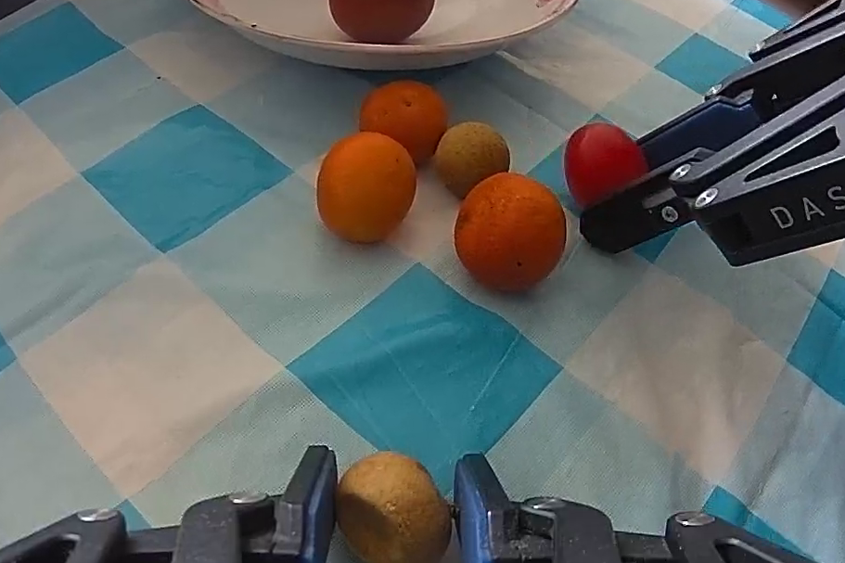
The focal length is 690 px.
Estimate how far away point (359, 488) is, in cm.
14.3
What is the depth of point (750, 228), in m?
0.140
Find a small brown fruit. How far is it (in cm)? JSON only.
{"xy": [391, 524], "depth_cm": 13.9}
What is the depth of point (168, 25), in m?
0.285
